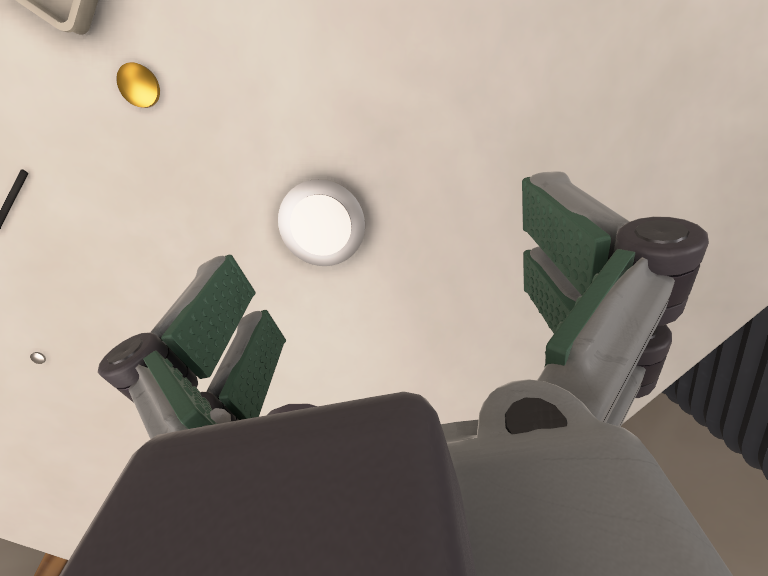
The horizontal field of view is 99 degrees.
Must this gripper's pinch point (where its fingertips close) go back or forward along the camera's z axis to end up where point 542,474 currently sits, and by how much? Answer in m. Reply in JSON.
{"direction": "back", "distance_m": 0.096}

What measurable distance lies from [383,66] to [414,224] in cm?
18.4

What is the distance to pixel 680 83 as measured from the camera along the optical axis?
38.0cm

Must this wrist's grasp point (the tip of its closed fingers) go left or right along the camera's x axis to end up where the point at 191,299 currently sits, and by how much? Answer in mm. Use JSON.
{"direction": "left", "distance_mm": 63}

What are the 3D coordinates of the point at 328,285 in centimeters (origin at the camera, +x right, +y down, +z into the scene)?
(-7.9, -0.4, 46.6)

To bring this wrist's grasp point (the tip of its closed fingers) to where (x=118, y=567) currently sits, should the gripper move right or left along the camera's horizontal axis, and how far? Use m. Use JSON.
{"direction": "left", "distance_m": 0.020}

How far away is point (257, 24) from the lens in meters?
0.352

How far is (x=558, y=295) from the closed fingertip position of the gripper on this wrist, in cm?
6.5

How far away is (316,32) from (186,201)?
254mm

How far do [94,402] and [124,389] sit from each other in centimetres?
62.2

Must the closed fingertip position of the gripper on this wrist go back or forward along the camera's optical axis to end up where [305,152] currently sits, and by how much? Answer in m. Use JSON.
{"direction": "forward", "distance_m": 0.264}

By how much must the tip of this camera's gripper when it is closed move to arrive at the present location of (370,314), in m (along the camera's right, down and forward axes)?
(-0.020, 0.046, 0.348)

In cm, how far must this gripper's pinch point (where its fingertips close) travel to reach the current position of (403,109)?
32.3

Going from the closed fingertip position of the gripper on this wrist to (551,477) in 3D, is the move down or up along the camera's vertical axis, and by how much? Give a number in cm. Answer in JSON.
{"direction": "down", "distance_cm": 2.9}

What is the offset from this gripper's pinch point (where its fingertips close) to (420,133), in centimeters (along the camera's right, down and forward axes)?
(4.4, -18.1, 25.9)

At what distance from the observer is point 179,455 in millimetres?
30

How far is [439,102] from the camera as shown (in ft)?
1.257

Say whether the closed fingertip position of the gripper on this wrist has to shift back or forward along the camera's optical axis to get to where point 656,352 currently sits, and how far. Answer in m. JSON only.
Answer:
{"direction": "back", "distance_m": 0.053}

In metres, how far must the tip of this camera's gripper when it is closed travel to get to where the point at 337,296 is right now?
0.344

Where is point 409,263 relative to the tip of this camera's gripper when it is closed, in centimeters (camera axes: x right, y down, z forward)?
(3.5, -2.8, 32.0)
